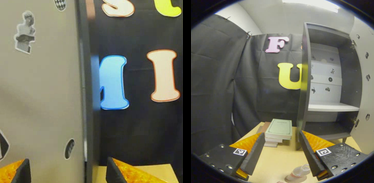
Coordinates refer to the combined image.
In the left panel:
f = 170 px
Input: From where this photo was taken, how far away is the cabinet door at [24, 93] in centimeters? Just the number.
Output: 19.2
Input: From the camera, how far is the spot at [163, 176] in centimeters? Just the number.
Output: 65.4
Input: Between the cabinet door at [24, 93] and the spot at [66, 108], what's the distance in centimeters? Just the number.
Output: 10.7
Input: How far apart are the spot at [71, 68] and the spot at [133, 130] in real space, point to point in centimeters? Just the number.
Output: 68.8
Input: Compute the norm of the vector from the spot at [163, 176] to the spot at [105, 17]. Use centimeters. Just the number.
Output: 96.2
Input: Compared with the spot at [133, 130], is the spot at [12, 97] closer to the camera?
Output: Yes.
